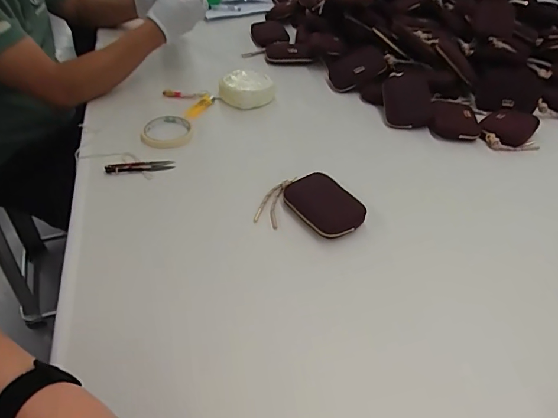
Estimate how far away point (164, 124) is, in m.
0.694
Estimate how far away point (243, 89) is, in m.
0.796
